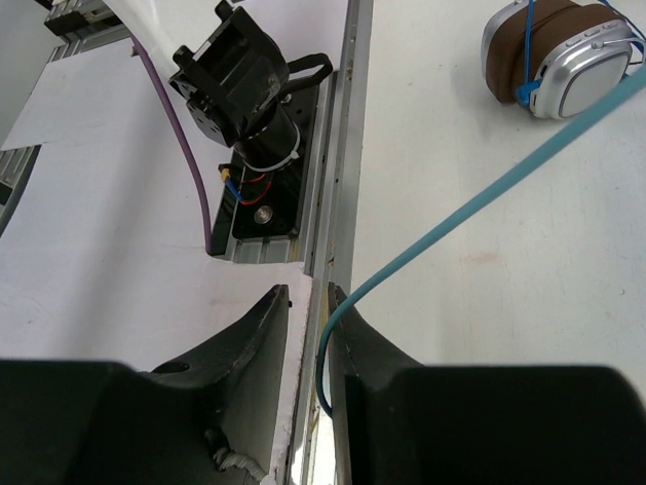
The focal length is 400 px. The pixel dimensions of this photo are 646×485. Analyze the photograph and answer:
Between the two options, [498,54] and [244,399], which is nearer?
[244,399]

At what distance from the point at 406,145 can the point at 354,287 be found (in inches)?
5.69

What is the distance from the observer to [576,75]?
0.915 ft

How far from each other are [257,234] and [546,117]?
270 millimetres

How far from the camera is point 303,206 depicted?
39.0cm

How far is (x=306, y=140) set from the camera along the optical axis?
0.418 m

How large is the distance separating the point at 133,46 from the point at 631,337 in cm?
76.2

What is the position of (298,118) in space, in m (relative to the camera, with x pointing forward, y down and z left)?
(0.442, -0.135, 0.027)

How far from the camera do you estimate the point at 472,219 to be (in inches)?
12.66

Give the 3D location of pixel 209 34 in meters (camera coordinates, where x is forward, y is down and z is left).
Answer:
(0.294, -0.151, 0.083)

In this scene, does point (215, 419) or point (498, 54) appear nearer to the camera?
point (215, 419)

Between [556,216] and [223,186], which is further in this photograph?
[223,186]

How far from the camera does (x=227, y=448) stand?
0.244 ft

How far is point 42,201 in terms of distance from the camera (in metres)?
0.572

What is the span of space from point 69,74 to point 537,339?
825mm

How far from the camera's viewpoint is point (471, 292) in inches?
11.69

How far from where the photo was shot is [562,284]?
27.7 centimetres

